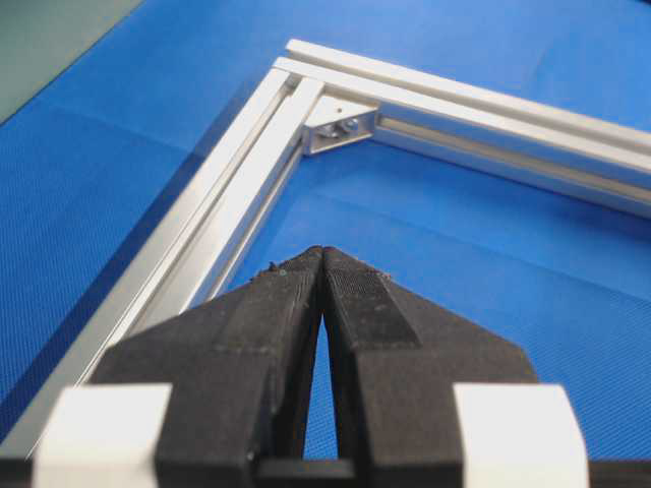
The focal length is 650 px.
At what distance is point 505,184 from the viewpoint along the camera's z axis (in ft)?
1.076

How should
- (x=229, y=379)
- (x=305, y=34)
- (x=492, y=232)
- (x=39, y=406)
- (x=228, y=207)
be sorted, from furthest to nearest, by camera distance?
(x=305, y=34) → (x=492, y=232) → (x=228, y=207) → (x=39, y=406) → (x=229, y=379)

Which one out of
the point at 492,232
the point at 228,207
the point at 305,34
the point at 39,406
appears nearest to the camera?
the point at 39,406

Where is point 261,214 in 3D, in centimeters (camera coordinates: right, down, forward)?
(-2.3, -1.2, 28.9)

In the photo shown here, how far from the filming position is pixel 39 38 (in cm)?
35.9

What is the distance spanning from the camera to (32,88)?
34.7cm

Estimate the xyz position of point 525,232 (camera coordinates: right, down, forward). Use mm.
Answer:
(101, -4, 308)

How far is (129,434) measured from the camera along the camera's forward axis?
6.4 cm

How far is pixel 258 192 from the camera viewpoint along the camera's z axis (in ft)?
0.894

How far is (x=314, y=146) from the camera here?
32.2 cm

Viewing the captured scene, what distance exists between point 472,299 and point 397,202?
0.062 metres

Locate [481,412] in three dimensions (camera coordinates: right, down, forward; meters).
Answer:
(0.017, 0.018, 0.066)

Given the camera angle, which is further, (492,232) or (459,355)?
(492,232)

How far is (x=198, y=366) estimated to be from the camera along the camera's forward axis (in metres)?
0.073

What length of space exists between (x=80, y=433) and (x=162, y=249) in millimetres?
182

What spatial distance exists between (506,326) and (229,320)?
20.7cm

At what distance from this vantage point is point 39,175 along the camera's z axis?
30.9 cm

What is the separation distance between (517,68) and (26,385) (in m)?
0.322

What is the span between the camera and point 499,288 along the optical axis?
28.5 cm

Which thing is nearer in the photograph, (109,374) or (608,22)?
(109,374)

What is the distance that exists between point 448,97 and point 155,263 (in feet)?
0.558

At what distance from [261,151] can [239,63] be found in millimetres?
112

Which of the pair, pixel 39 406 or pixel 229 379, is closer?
pixel 229 379
